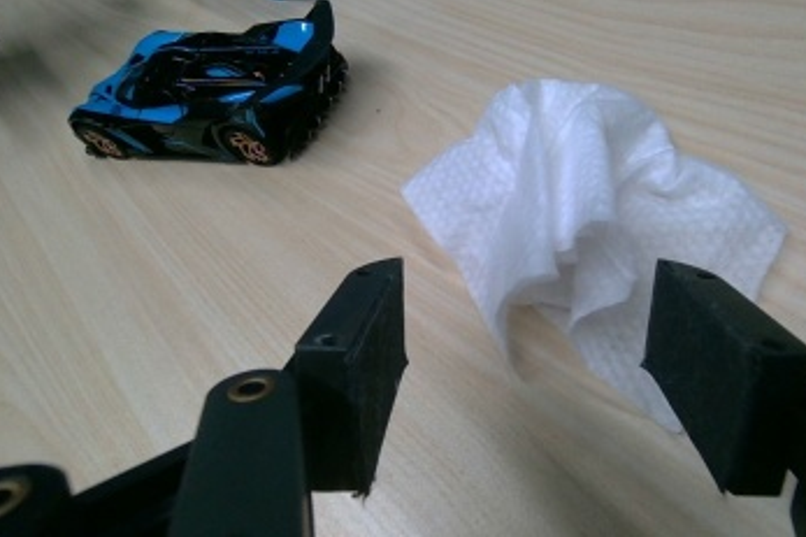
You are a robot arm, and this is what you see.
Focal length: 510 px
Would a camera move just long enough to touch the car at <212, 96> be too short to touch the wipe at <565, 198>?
no

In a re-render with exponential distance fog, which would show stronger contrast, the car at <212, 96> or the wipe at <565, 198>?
the wipe

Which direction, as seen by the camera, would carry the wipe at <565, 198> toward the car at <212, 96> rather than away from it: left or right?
left

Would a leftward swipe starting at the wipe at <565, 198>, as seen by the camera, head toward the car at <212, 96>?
yes

